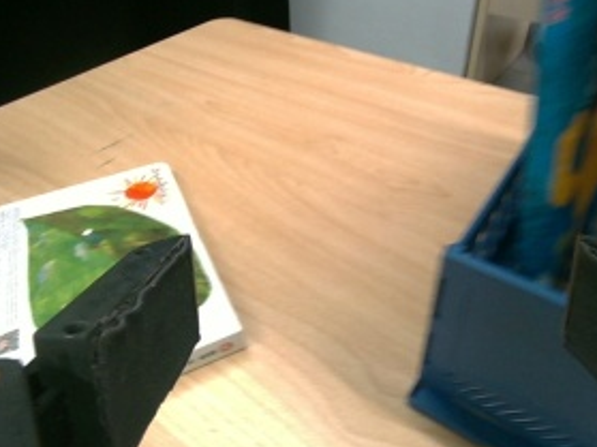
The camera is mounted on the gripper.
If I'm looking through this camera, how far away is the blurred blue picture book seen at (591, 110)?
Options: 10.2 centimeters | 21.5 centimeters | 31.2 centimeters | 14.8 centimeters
14.8 centimeters
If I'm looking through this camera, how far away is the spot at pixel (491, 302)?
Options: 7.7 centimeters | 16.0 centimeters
16.0 centimeters
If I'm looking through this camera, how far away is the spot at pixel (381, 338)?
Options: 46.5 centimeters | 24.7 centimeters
24.7 centimeters
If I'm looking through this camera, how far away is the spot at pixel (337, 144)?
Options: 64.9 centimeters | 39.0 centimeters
39.0 centimeters
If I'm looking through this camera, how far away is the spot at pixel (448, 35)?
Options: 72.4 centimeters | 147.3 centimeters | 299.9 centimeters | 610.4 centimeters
147.3 centimeters
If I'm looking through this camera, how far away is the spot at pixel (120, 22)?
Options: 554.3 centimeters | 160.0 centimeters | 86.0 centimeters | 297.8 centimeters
160.0 centimeters
